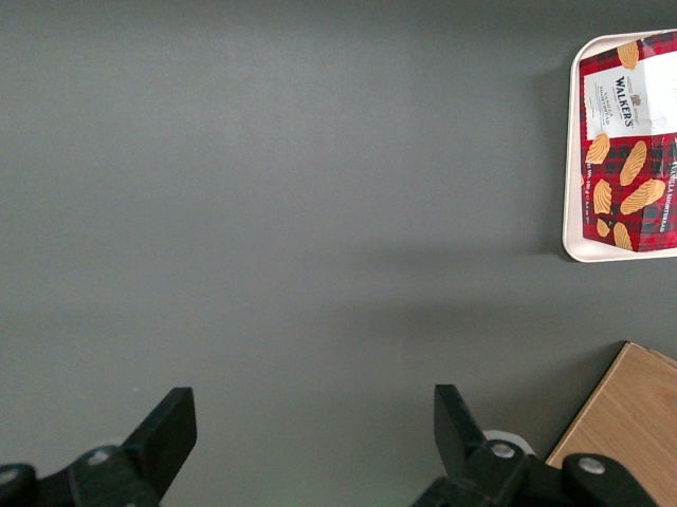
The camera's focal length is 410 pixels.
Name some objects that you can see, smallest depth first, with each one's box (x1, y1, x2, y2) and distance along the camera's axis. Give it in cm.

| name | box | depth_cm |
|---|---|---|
| red plaid cookie box | [580, 32, 677, 251] | 40.8 |
| brown wooden box | [547, 342, 677, 507] | 50.1 |
| white tray | [563, 30, 677, 263] | 52.3 |

